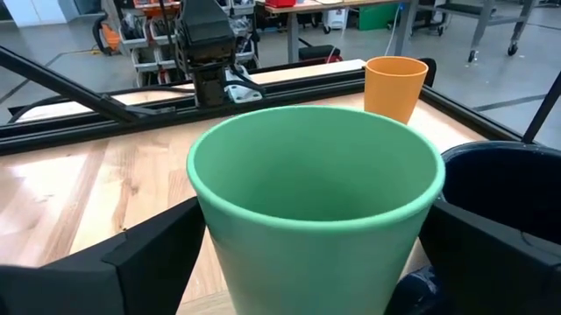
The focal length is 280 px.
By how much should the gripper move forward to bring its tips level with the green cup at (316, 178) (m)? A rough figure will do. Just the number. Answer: 0.04
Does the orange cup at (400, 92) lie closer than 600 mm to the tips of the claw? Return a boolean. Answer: True
